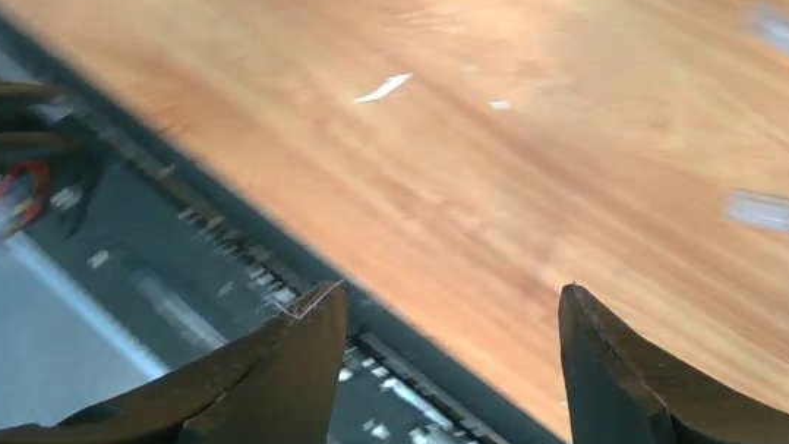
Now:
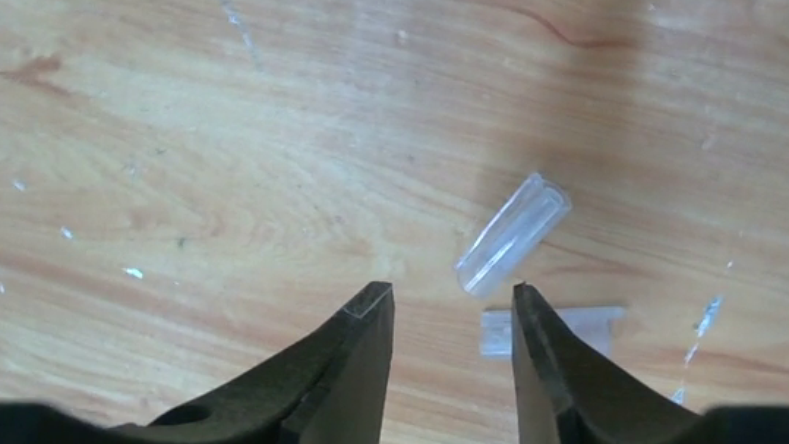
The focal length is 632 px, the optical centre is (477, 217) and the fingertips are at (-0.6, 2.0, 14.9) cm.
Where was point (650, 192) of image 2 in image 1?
out of view
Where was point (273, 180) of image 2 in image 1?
[629, 66]
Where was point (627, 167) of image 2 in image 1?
out of view
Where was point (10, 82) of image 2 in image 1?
out of view
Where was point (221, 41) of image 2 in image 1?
out of view
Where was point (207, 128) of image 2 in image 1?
[604, 23]
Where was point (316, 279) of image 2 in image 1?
[623, 140]
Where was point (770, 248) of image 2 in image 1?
out of view
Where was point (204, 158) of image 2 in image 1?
[591, 41]
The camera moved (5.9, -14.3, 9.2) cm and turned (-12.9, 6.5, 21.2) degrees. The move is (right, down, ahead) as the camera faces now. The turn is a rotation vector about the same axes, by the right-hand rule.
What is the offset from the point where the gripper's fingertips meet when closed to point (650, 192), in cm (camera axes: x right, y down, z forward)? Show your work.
Same point in image 1: out of view, so can't triangulate
Estimated depth ~ 17.3 cm
Right of the camera = (x - centre x) * depth / focal length = (650 - 477) * 17.3 / 632 = 4.7 cm
Down from the camera = (y - centre y) * depth / focal length = (192 - 217) * 17.3 / 632 = -0.7 cm
From the fingertips = (right, down, depth) - fingertips = (4.7, -0.7, 17.3) - (-0.6, 2.0, 14.9) = (5.3, -2.7, 2.4) cm
Between the fingers? no
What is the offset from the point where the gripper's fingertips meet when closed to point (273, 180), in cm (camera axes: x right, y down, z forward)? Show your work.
Same point in image 1: (629, 66)
Lens distortion: small
With the camera's turn undone = (629, 66) rotated by (12.9, -6.5, -21.2) degrees = (470, -125)
Disparity in y = -125 - 180 = -305 px
Pixels from centre = -125 - 217 = -342 px
Depth = (focal length * move down - pixels from centre * move ahead) / disparity = (632 * (-14.3) - (-342) * 9.2) / (-305) = (-9037.6 - (-3146.4)) / (-305) = -5891.2 / (-305) = 19.3 cm
Right of the camera = (x - centre x) * depth / focal length = (273 - 477) * 19.3 / 632 = -6.2 cm
Down from the camera = (y - centre y) * depth / focal length = (180 - 217) * 19.3 / 632 = -1.1 cm
From the fingertips = (right, down, depth) - fingertips = (-6.2, -1.1, 19.3) - (-0.6, 2.0, 14.9) = (-5.6, -3.1, 4.4) cm
Between the fingers? no
